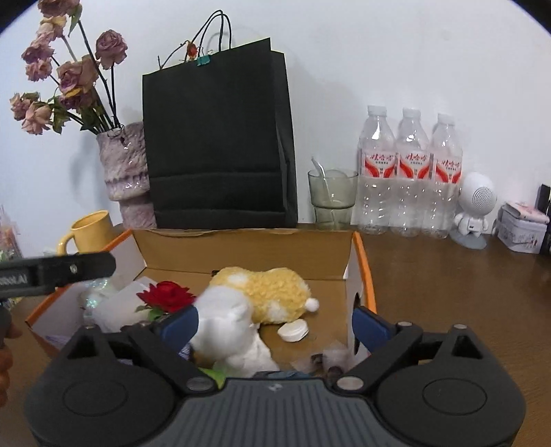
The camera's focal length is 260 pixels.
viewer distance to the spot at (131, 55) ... 39.8 cm.
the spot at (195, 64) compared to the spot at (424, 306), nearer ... The spot at (424, 306).
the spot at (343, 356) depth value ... 21.8 cm.
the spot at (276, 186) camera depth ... 37.0 cm.
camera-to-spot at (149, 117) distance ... 36.8 cm.
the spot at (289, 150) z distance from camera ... 39.5 cm.
